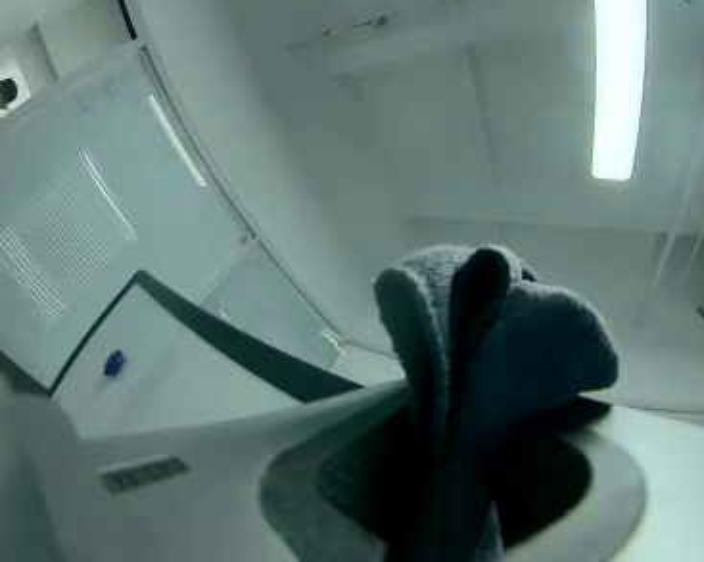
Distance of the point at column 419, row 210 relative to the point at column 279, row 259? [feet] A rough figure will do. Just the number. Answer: 5
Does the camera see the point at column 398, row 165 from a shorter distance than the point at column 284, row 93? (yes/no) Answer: No
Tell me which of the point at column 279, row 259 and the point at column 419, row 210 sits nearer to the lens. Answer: point at column 279, row 259
